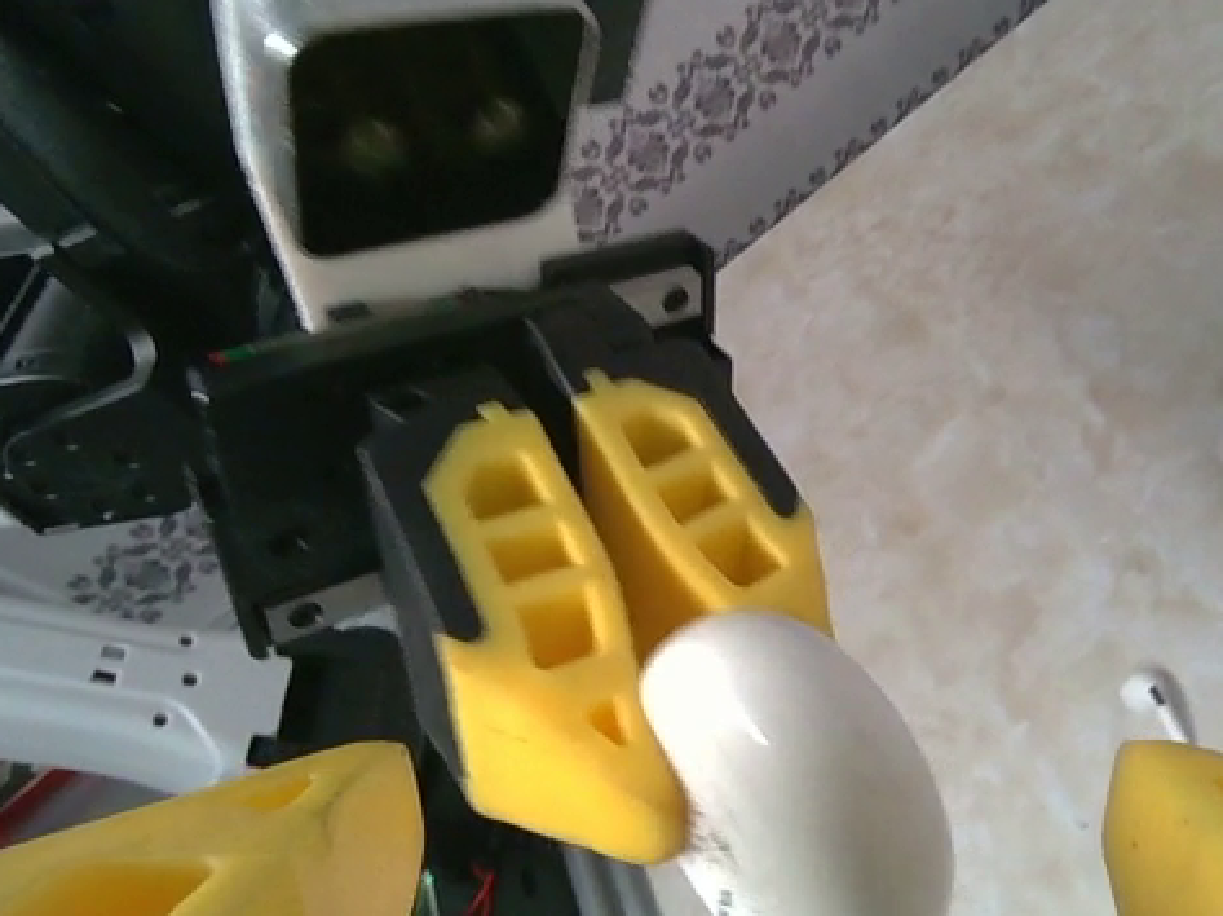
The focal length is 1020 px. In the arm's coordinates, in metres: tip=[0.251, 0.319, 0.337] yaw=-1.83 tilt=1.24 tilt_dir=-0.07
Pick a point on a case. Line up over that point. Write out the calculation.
Case: pixel (805, 808)
Going straight down, the gripper lands at: (910, 893)
Gap right in the picture ~ -0.007 m
Gap up in the picture ~ 0.007 m
Picture right, in the arm's axes = (cos(yaw), sin(yaw)) = (cos(-1.83), sin(-1.83)) = (-0.256, -0.967)
Picture up, in the arm's axes = (-sin(yaw), cos(yaw)) = (0.967, -0.256)
Move = gap right * picture right + gap up * picture up = -0.007 * (-0.256, -0.967) + 0.007 * (0.967, -0.256) = (0.009, 0.005) m
New position = tip + move = (0.251, 0.319) + (0.009, 0.005) = (0.260, 0.324) m
Distance to move = sqrt(0.009**2 + 0.005**2) = 0.010 m
Lined up before the move (within 0.02 m)? 0.010 < 0.02, so yes
